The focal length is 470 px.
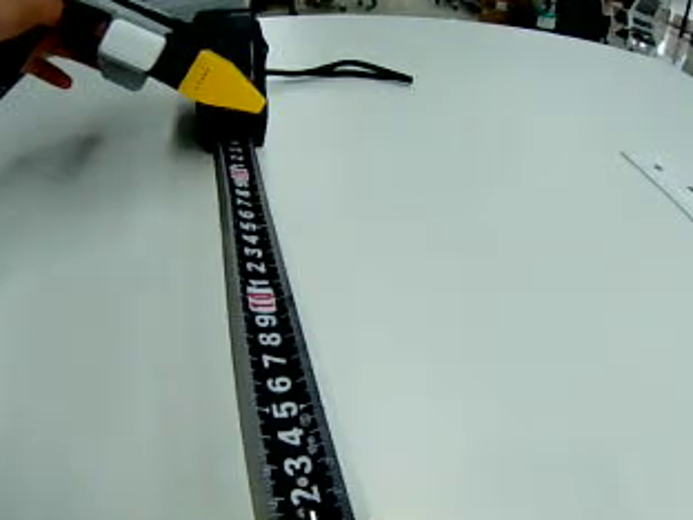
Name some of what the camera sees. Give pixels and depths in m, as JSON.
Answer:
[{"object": "blade", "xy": [272, 338], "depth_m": 0.162}]

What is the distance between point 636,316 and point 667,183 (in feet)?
0.622

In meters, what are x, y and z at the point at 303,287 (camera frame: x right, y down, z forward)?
(-0.019, 0.012, 0.203)

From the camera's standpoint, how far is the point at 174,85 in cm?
23.1

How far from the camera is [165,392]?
159 mm

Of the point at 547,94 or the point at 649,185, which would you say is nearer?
the point at 649,185

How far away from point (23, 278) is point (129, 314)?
7.4 centimetres

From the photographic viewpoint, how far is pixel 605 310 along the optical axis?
0.668ft

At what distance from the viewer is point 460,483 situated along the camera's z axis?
13.9 centimetres

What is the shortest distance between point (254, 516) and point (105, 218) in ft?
0.599

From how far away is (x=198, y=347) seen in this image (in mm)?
175

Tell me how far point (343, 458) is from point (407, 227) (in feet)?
0.423

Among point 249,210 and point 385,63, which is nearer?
point 249,210

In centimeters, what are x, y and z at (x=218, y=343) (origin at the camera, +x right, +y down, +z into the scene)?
(-5.0, 3.2, 17.7)

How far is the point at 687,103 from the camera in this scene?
1.767ft

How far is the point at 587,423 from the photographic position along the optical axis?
0.157m

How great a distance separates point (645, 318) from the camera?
0.660 feet

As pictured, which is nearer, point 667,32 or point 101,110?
point 101,110
